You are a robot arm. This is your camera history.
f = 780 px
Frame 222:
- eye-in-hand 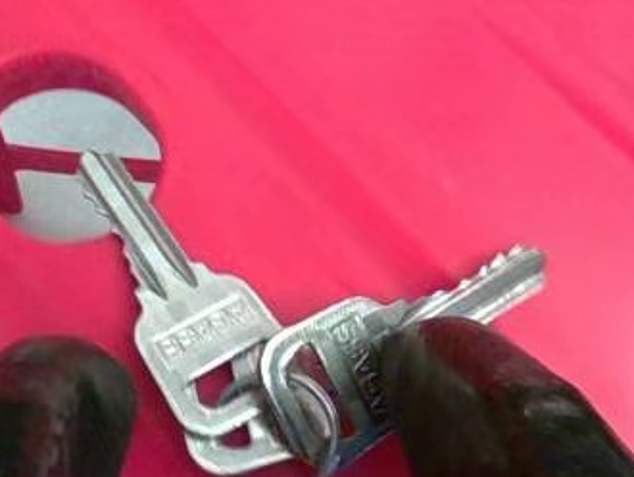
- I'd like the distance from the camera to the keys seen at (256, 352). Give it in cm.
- 10.6 cm
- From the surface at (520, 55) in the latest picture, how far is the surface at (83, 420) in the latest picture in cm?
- 9.3 cm
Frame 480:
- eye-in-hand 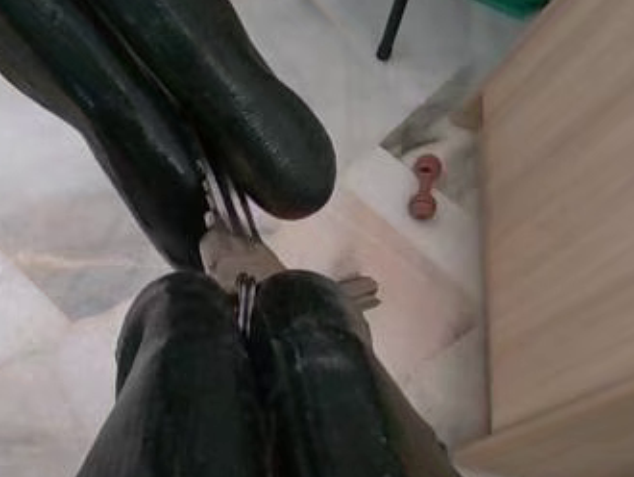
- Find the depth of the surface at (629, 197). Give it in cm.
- 84.1 cm
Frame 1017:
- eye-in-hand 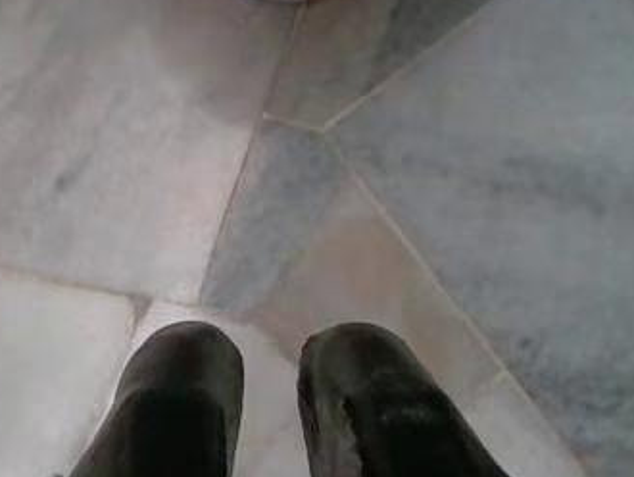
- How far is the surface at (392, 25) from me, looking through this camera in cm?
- 70.2 cm
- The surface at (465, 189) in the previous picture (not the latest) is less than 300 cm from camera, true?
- yes
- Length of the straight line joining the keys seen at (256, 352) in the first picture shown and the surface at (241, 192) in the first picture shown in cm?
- 2.6 cm
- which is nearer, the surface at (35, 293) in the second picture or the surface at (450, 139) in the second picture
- the surface at (35, 293) in the second picture
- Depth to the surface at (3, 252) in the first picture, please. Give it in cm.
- 10.8 cm
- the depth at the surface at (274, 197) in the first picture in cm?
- 11.8 cm
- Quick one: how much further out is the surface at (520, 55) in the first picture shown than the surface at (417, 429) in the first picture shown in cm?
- 4.3 cm
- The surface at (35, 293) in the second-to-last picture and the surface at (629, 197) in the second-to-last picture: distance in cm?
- 65.6 cm
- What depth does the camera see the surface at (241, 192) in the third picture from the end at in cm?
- 11.8 cm
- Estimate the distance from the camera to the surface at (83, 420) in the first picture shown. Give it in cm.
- 7.7 cm
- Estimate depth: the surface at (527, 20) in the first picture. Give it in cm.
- 13.4 cm
